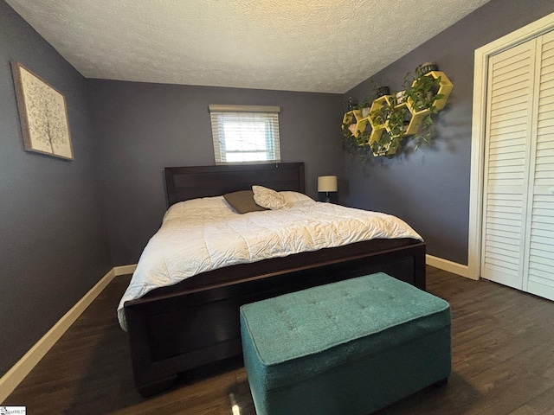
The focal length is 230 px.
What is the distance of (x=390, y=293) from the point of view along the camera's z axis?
1251 mm

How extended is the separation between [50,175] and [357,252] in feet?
8.33

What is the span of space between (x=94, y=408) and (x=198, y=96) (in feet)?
10.5

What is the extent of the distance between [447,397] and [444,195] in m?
1.97

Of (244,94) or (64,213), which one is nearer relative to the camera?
(64,213)

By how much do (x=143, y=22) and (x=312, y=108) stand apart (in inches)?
94.8

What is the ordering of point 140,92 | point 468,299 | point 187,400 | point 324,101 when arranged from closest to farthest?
1. point 187,400
2. point 468,299
3. point 140,92
4. point 324,101

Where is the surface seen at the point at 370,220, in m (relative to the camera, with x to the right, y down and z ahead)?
(0.70, 0.10, 1.73)

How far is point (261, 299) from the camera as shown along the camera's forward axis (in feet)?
4.69

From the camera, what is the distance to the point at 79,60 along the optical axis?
7.83 feet

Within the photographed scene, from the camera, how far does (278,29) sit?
6.82 ft

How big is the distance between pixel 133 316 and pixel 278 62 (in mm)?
2767

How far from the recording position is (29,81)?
1.72m

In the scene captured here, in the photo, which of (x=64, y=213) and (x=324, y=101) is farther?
(x=324, y=101)

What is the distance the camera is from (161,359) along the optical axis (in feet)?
4.08

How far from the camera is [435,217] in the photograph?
261cm

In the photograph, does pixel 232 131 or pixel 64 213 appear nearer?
pixel 64 213

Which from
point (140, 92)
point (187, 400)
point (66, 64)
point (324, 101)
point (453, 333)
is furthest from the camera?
point (324, 101)

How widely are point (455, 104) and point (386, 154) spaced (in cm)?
85

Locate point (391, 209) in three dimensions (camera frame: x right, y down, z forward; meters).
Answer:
(1.58, 0.03, 3.19)

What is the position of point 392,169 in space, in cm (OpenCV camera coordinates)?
(154, -50, 309)

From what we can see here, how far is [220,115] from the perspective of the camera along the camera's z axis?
127 inches

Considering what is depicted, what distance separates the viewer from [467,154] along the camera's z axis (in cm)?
224
